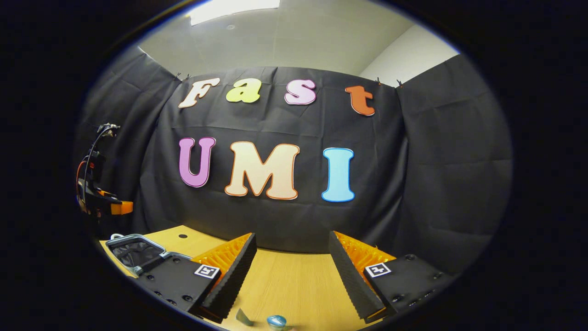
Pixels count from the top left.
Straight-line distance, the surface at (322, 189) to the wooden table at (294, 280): 52 cm.
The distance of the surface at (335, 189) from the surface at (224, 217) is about 61 cm.
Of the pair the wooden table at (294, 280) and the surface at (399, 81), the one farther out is the surface at (399, 81).
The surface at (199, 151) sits 73 cm from the camera.
